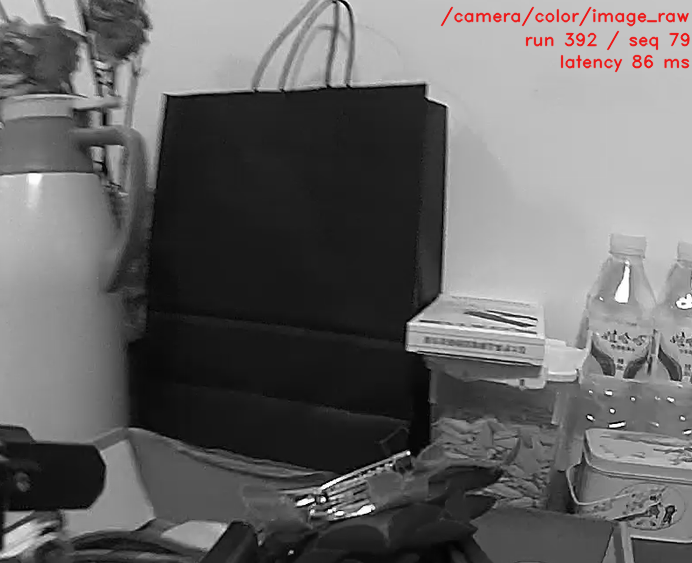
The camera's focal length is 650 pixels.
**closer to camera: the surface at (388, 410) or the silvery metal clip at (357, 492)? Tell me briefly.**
The silvery metal clip at (357, 492) is closest.

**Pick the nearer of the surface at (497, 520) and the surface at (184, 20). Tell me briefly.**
The surface at (497, 520) sits closer.

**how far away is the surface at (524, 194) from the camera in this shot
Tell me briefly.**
It's 58.3 centimeters away.

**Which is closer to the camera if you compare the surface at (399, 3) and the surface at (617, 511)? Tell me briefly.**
Looks like the surface at (617, 511).

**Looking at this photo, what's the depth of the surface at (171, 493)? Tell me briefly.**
The surface at (171, 493) sits about 41.5 centimeters away.

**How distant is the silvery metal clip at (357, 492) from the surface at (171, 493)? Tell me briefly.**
My estimate is 32.0 centimeters.

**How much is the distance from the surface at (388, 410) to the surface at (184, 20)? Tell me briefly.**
I get 47.6 centimeters.

